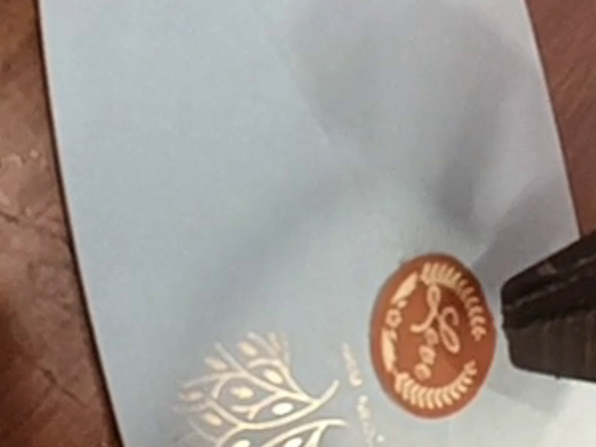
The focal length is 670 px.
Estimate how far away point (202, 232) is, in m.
0.099
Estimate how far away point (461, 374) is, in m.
0.125
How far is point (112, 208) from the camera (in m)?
0.091
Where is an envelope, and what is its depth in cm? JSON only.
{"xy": [276, 84], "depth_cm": 11.2}
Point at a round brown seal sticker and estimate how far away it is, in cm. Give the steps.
Location: (429, 330)
Endpoints: (433, 254), (433, 418)
Size in pixels = 418 - 254 = 164 px
Physical size ~ 3.1 cm
Distance = focal length * physical size / size in pixels = 670 * 3.1 / 164 = 12.7 cm
